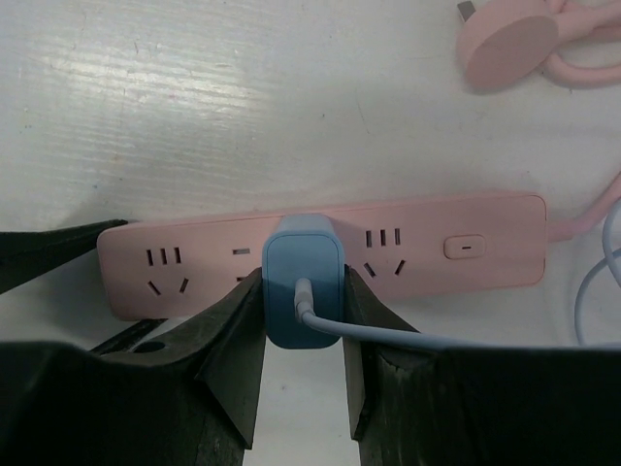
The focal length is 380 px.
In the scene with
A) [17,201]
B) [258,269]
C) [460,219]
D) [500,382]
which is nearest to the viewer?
[500,382]

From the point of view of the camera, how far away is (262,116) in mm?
179

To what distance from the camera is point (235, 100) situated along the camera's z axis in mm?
178

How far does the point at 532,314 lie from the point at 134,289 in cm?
20.0

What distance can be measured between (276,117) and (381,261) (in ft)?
0.272

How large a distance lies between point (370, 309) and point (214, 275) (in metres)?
0.092

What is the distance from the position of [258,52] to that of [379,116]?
0.063 meters

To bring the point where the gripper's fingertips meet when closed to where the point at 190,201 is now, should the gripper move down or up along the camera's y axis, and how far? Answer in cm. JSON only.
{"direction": "up", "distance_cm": 3.3}

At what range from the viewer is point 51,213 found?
0.617ft

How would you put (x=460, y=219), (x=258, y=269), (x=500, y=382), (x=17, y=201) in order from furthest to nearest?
(x=17, y=201) → (x=460, y=219) → (x=258, y=269) → (x=500, y=382)

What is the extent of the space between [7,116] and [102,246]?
82mm

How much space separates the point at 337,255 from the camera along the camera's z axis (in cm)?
12.5

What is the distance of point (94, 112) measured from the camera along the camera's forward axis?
0.178 m

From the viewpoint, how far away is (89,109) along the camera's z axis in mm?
178

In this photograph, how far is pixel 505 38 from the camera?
14.9 cm

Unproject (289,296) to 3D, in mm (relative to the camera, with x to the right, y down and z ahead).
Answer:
(-8, 19, 112)

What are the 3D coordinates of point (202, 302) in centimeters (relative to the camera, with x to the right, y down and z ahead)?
(-5.2, 3.2, 17.1)

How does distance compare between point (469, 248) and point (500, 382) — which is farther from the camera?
point (469, 248)

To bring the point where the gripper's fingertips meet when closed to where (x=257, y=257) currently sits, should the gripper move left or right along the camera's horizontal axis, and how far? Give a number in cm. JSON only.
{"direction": "left", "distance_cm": 2.1}

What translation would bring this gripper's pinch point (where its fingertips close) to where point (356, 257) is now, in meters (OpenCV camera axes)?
(0.022, -0.007, 0.019)

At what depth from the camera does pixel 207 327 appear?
0.273 feet

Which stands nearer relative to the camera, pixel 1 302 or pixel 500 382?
pixel 500 382

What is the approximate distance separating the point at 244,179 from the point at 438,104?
0.099 m

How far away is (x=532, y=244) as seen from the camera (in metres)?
0.168

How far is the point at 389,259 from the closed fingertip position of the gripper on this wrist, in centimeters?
4.2

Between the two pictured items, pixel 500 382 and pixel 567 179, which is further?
pixel 567 179

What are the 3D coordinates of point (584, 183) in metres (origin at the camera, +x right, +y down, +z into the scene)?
(0.133, -0.024, 0.188)
